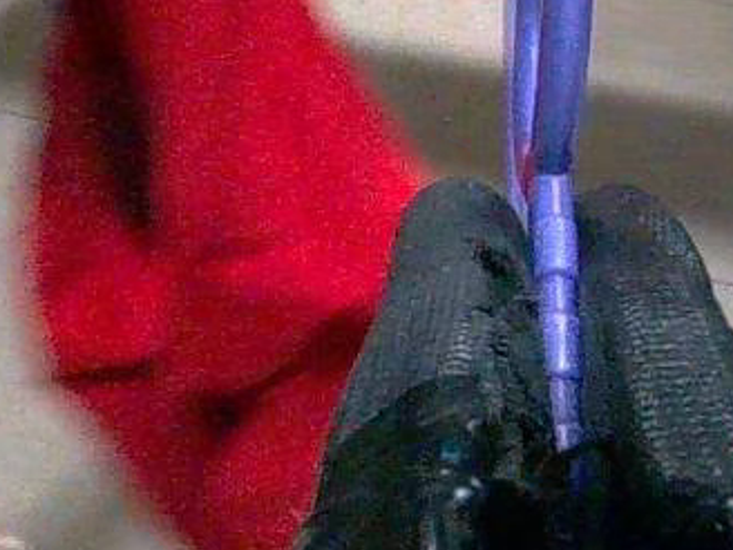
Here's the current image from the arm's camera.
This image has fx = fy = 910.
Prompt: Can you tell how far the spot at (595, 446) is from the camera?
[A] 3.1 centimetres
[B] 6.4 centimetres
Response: [B] 6.4 centimetres

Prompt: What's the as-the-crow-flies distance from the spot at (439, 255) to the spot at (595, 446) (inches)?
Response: 0.8 inches

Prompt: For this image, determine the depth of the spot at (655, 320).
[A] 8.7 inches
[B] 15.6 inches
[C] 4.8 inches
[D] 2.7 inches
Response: [D] 2.7 inches

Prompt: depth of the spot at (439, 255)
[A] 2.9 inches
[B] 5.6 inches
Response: [A] 2.9 inches

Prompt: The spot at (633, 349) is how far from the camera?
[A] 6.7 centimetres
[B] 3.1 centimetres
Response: [A] 6.7 centimetres

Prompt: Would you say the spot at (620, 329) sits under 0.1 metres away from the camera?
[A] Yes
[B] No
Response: [A] Yes

